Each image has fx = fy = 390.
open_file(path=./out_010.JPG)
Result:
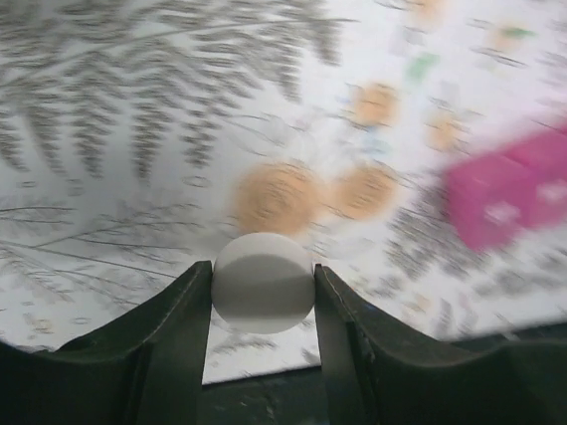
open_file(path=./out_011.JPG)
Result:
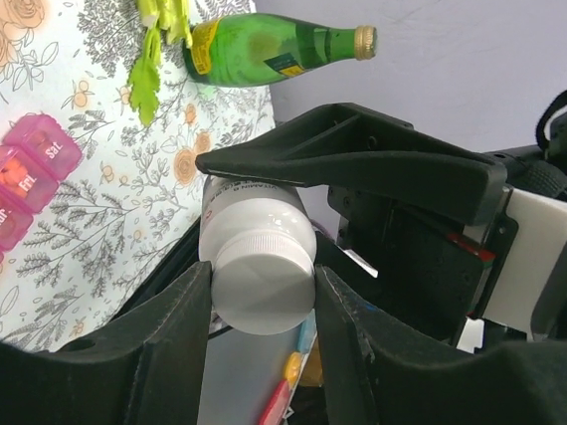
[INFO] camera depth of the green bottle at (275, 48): 14.2 inches
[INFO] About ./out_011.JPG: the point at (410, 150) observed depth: 6.5 inches
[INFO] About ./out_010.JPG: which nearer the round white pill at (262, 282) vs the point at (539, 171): The round white pill at (262, 282)
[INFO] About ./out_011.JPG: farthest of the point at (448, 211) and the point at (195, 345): The point at (448, 211)
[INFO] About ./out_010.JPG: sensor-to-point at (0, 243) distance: 5.9 inches
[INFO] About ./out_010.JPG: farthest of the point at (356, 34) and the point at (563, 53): The point at (563, 53)
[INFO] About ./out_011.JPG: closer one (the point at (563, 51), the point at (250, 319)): The point at (250, 319)
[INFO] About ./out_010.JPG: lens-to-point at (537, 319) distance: 10.5 inches
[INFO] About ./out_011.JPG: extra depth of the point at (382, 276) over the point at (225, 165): 1.1 inches
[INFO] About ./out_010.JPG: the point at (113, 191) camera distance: 5.9 inches
